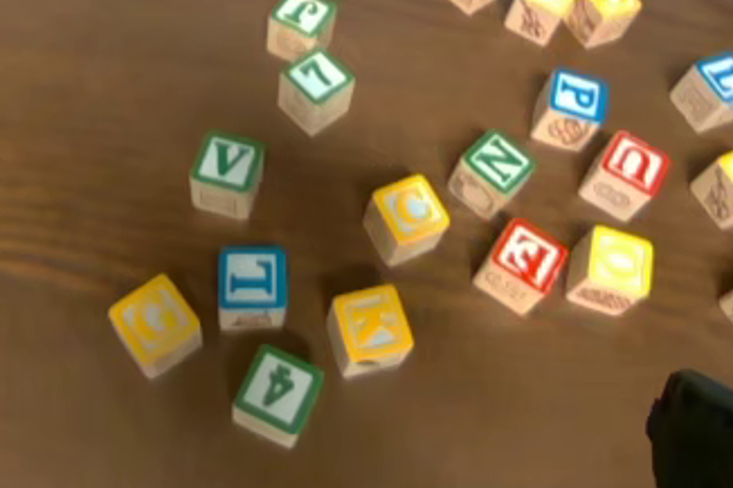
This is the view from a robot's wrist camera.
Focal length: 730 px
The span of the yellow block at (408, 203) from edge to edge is 3.0 cm.
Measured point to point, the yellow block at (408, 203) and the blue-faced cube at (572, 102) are 11.6 cm apart.
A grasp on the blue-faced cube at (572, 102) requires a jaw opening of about 3.5 cm.
